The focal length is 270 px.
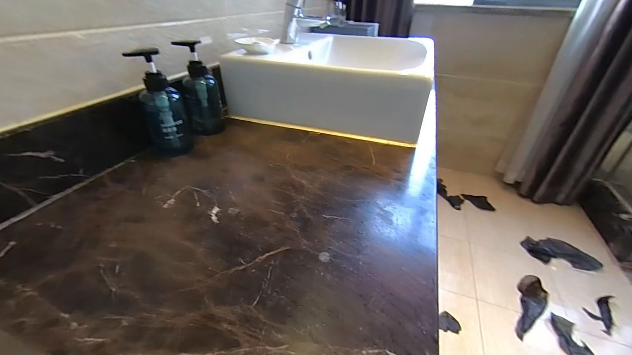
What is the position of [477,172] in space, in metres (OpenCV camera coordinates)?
(0.904, -0.028, 1.535)

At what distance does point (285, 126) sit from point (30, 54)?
37.4cm

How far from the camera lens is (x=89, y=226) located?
327 millimetres

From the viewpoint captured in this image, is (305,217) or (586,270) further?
(586,270)

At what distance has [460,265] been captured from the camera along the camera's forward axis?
3.394 ft

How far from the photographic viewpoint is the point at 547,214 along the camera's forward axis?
4.250 ft

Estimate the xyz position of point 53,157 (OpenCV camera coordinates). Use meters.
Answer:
(-0.340, -0.026, 0.355)

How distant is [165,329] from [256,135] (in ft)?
1.239

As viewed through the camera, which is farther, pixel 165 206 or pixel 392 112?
pixel 392 112

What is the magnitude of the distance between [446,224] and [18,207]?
125.3 centimetres

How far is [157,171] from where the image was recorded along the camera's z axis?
0.430 meters

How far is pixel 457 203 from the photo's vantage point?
4.297ft

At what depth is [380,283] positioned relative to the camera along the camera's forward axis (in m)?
0.274

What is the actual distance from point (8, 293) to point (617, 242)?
5.400 ft

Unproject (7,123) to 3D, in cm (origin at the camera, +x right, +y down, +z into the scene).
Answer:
(-35.3, -6.1, 31.4)

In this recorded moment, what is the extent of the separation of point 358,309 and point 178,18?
0.565m

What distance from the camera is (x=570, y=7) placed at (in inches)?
40.11

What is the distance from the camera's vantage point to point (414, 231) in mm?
334

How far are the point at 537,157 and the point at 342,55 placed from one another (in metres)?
1.052

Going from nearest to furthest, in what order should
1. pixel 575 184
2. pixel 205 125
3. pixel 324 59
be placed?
pixel 205 125 < pixel 324 59 < pixel 575 184

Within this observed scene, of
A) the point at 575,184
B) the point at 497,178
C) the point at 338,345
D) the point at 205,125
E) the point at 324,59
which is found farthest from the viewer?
the point at 497,178

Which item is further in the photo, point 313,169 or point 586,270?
point 586,270

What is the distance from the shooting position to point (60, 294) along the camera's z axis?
0.830 ft
